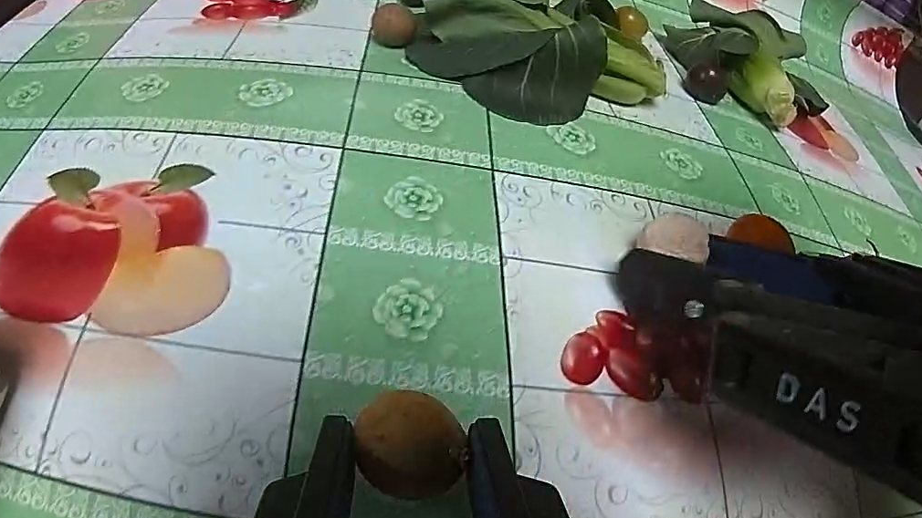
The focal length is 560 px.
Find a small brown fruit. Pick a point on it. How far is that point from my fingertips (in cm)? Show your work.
Where the fingertips would meet: at (407, 450), depth ≈ 13.1 cm
Small brown fruit: at (411, 458), depth ≈ 10.9 cm
Ahead = object depth - fingertip depth = 10.9 - 13.1 = -2.2 cm
Right of the fingertips ≈ 0.1 cm
Down from the fingertips ≈ -0.4 cm
Total distance = √(ahead² + right² + down²) = √((-2.2)² + 0.1² + (-0.4)²) = 2.2 cm
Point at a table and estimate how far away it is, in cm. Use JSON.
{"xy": [415, 219], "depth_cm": 19.2}
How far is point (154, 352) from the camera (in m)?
0.15
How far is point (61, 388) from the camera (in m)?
0.14
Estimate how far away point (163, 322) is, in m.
0.15
